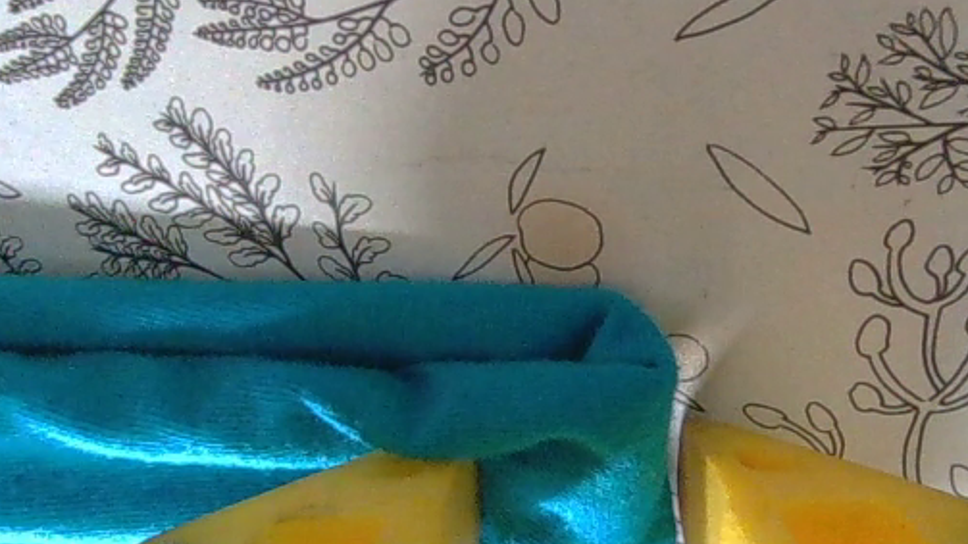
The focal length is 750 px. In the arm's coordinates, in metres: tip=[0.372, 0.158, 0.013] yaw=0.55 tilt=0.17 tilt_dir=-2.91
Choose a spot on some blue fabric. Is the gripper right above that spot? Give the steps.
Blue fabric: at (126, 408)
Where the gripper would land: (582, 462)
Gap right in the image ≈ -0.052 m
Gap up in the image ≈ 0.012 m
Image right, in the arm's axes = (cos(yaw), sin(yaw)) = (cos(0.55), sin(0.55)) = (0.853, 0.523)
Image up, in the arm's axes = (-sin(yaw), cos(yaw)) = (-0.523, 0.853)
Move = gap right * image right + gap up * image up = -0.052 * (0.853, 0.523) + 0.012 * (-0.523, 0.853) = (-0.051, -0.017) m
Goal = tip + move = (0.372, 0.158) + (-0.051, -0.017) = (0.321, 0.141) m
Distance to move = sqrt((-0.051)^2 + (-0.017)^2) = 0.054 m
Lined up (within 0.02 m)? 0.054 >= 0.02, so no
